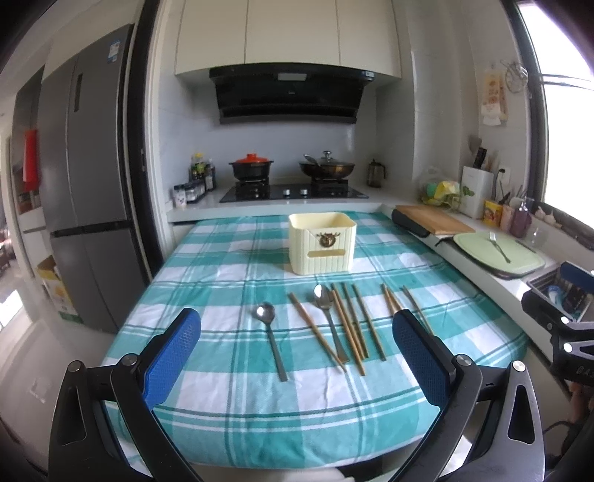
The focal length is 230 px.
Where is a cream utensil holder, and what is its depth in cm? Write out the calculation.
Position in the image: (320, 238)
Edge pixels: (289, 244), (354, 243)
Apparent span = √((354 - 289)² + (244 - 243)²) = 65 px
True span ≈ 16.3 cm
Depth = focal length · true span / apparent span = 230 · 16.3 / 65 = 57.7 cm
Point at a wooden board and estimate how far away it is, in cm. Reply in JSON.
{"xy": [431, 218], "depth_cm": 76.6}
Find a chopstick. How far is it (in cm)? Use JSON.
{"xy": [293, 298], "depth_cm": 48.5}
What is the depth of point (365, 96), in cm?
131.7
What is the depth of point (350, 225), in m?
0.595
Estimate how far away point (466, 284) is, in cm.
49.4
